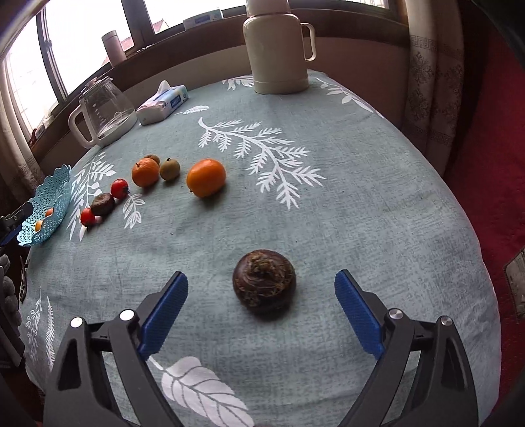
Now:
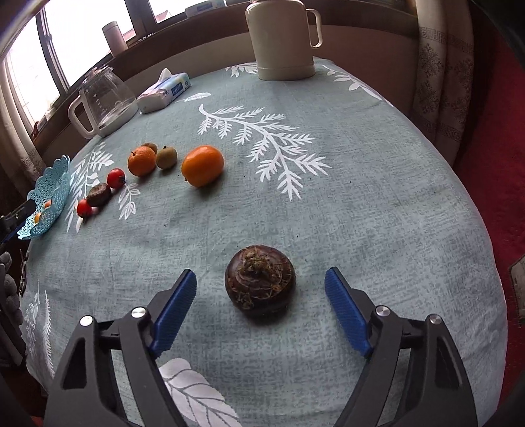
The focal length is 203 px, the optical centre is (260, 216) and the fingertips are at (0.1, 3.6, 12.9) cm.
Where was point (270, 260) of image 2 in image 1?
[274, 261]
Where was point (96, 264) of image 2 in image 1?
[103, 271]
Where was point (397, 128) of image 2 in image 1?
[387, 139]
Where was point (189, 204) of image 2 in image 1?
[194, 214]
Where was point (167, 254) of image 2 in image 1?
[175, 260]
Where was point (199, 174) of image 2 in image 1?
[203, 186]
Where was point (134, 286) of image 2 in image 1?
[143, 291]
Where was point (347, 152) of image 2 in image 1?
[340, 164]
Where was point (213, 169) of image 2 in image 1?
[216, 181]
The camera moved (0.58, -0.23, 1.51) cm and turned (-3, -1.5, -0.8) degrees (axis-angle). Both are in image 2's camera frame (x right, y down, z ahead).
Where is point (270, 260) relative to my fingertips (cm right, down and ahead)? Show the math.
In image 1: (274, 261)
Lens distortion: too large to triangulate
Depth ≈ 11.2 cm
Right of the camera = (x - centre x) × depth / focal length = (270 - 260) × 11.2 / 203 = 0.6 cm
Down from the camera = (y - centre y) × depth / focal length = (260 - 216) × 11.2 / 203 = 2.4 cm
Offset = (right, down, depth) - fingertips = (0.6, 2.4, 11.2) - (0.1, 3.6, 12.9) = (0.5, -1.2, -1.7) cm
Between the fingers? maybe
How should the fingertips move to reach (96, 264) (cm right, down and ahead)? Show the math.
In image 1: (103, 271)
Lens distortion: too large to triangulate
Depth ≈ 15.7 cm
Right of the camera ≈ -17.5 cm
Down from the camera ≈ 5.1 cm
Offset = (right, down, depth) - fingertips = (-17.5, 5.1, 15.7) - (0.1, 3.6, 12.9) = (-17.6, 1.5, 2.8) cm
Between the fingers? no
